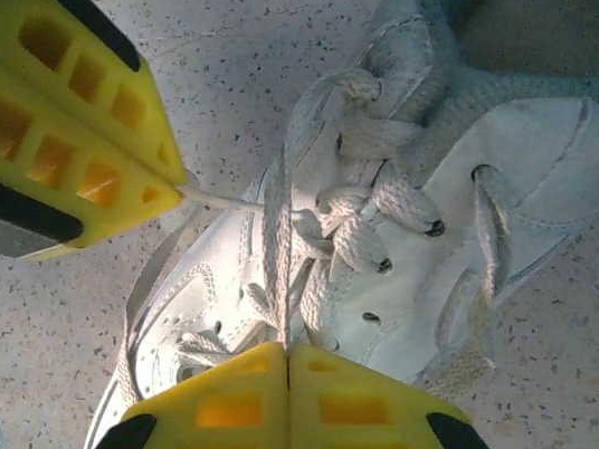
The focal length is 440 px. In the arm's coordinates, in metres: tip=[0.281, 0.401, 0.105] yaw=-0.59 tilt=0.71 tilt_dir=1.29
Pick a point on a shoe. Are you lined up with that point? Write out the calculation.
Shoe: at (472, 141)
Where the gripper would land if it went straight down: (345, 332)
Gap right in the picture ~ 0.037 m
Gap up in the picture ~ 0.039 m
Picture right, in the arm's axes = (cos(yaw), sin(yaw)) = (cos(-0.59), sin(-0.59)) = (0.831, -0.556)
Picture up, in the arm's axes = (-sin(yaw), cos(yaw)) = (0.556, 0.831)
Move = gap right * picture right + gap up * picture up = 0.037 * (0.831, -0.556) + 0.039 * (0.556, 0.831) = (0.052, 0.012) m
Target = tip + move = (0.281, 0.401) + (0.052, 0.012) = (0.333, 0.413) m
Length of the move = sqrt(0.052**2 + 0.012**2) = 0.053 m
Lined up (within 0.02 m)? 0.053 >= 0.02, so no
